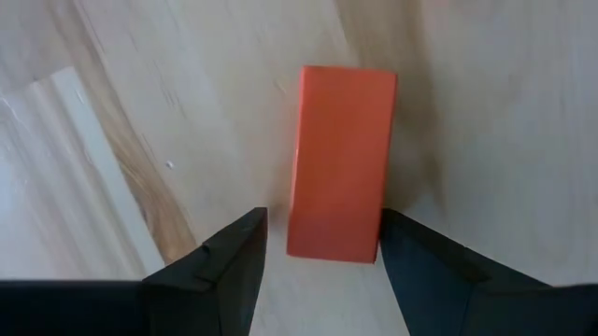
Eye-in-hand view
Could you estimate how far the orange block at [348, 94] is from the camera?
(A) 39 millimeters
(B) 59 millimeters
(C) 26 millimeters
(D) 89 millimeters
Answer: D
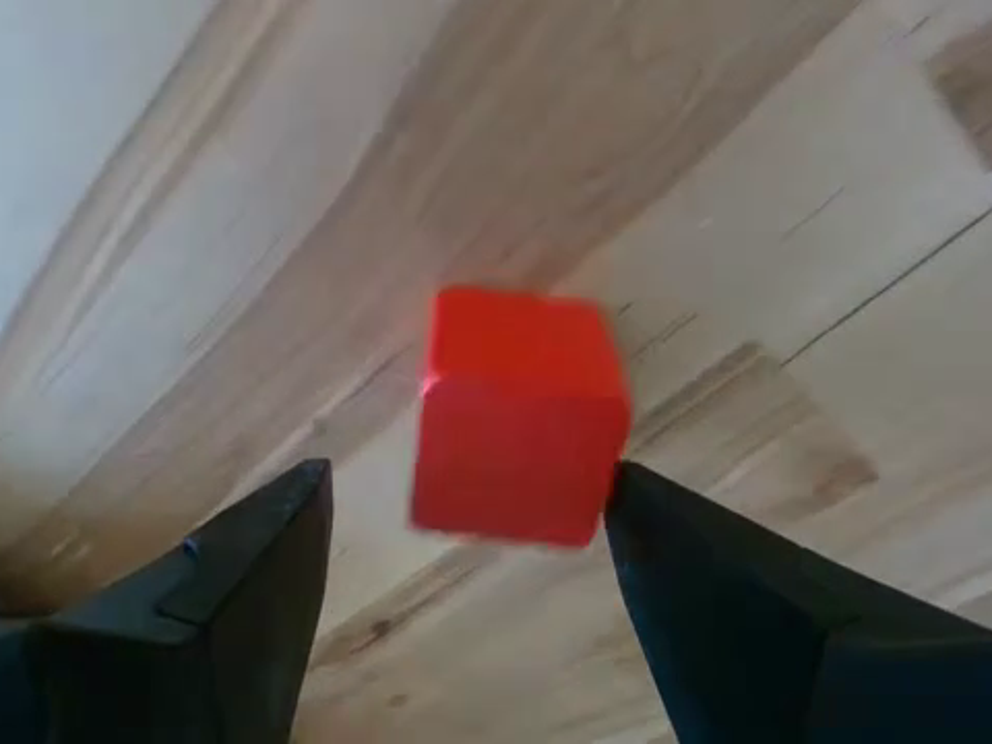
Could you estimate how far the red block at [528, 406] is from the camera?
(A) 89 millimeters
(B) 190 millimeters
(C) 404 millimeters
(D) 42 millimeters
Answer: A
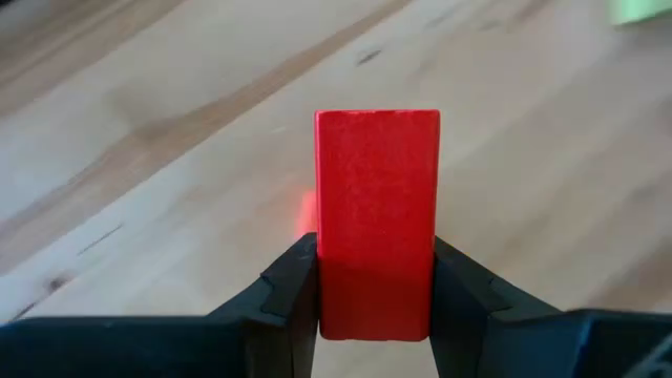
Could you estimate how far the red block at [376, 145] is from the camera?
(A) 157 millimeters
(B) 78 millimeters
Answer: B
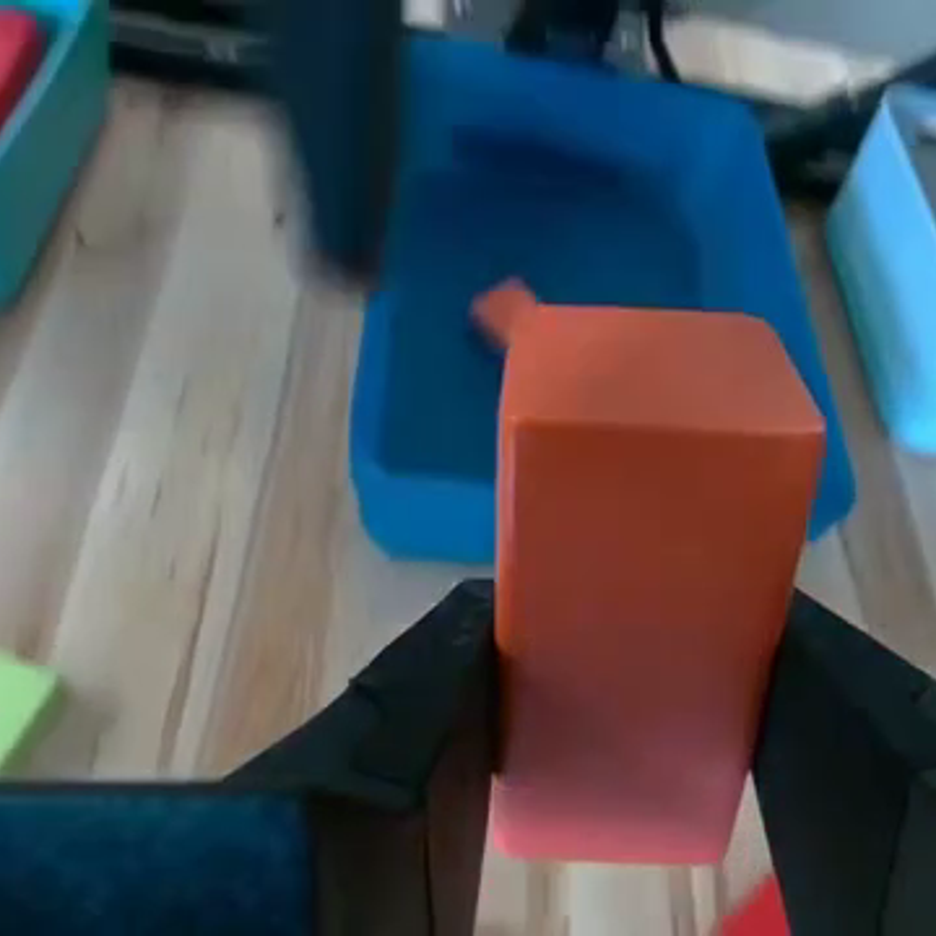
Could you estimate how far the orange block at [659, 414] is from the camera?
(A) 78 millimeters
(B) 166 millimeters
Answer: A
